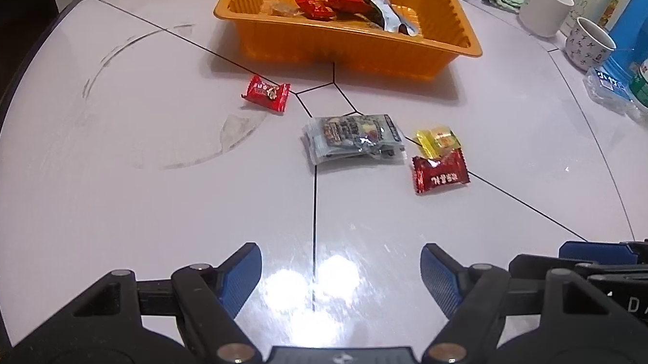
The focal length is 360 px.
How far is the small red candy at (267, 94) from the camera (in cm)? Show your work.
True size ≈ 4.0 cm
Edge pixels: (247, 88), (287, 100)
Size in pixels = sqrt((287 - 247)^2 + (100 - 88)^2) = 42 px
Distance from the camera = focal length * true size / size in pixels = 360 * 4.0 / 42 = 34.3 cm
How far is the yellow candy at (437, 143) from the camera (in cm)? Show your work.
True size ≈ 2.9 cm
Edge pixels: (430, 129), (443, 155)
Size in pixels = sqrt((443 - 430)^2 + (155 - 129)^2) = 29 px
Distance from the camera = focal length * true size / size in pixels = 360 * 2.9 / 29 = 36.0 cm
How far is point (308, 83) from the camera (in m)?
0.372
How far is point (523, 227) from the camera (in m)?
0.314
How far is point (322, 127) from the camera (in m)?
0.311
